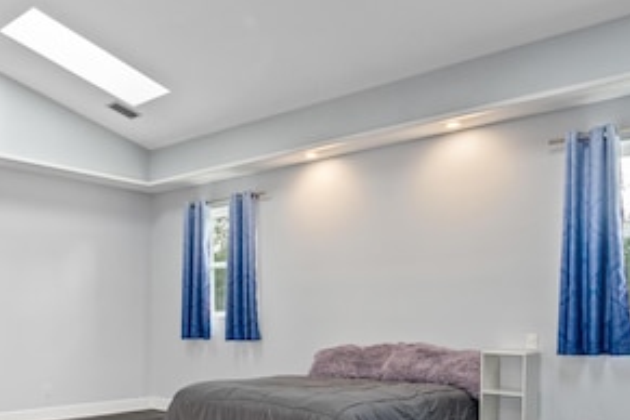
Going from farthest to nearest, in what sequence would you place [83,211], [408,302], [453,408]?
[83,211]
[408,302]
[453,408]

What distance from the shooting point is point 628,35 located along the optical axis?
4.86 meters

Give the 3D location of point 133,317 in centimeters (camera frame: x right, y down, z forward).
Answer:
(-212, 124, 754)

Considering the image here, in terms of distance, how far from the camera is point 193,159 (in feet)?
23.1

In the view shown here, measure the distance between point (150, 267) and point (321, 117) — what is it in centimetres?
296

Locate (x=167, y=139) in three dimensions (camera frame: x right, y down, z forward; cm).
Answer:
(-159, -75, 720)

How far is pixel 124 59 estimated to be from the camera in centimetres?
580

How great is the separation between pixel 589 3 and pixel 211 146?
3.50m

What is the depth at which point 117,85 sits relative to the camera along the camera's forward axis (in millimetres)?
6334

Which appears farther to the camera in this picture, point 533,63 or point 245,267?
point 245,267

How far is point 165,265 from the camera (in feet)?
25.2

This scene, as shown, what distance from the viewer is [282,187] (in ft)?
22.2

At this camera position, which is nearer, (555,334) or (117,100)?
(555,334)

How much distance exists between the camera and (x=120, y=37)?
548 cm

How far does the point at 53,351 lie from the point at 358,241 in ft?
10.9

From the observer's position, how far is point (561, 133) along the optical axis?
5349 millimetres

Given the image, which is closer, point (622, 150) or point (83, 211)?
point (622, 150)

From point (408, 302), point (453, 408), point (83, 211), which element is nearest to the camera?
point (453, 408)

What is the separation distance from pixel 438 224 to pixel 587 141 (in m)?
1.19

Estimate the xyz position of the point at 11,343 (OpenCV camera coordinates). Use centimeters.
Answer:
(-302, 131, 621)

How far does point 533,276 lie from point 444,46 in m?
1.77

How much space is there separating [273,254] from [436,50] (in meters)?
2.44

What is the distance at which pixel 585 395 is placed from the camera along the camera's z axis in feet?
16.3
